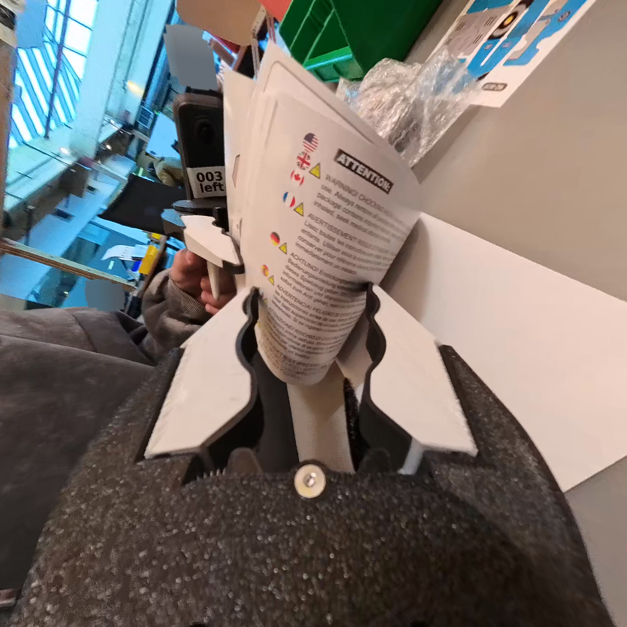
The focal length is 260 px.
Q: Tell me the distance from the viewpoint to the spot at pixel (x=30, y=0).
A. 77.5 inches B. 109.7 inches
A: B
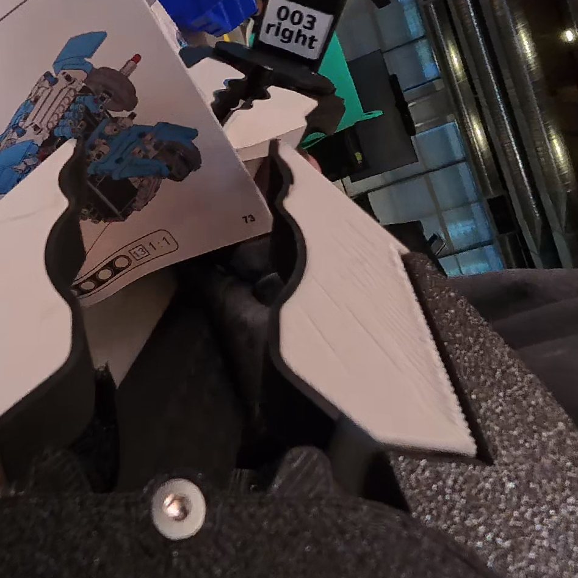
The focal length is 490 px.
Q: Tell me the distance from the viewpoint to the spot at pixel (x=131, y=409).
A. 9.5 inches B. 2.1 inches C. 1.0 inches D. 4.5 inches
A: A
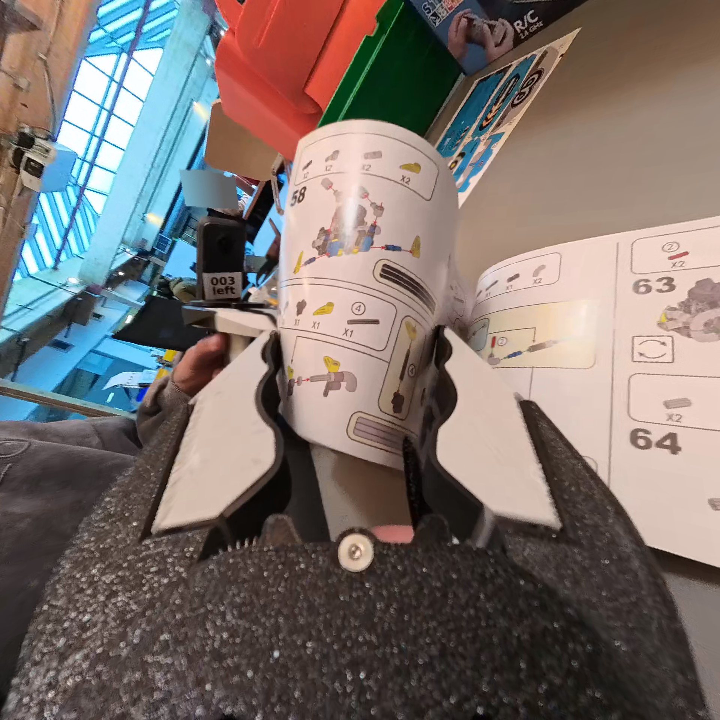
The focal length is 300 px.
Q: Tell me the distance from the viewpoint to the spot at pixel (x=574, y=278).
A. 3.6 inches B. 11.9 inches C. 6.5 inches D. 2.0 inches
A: C
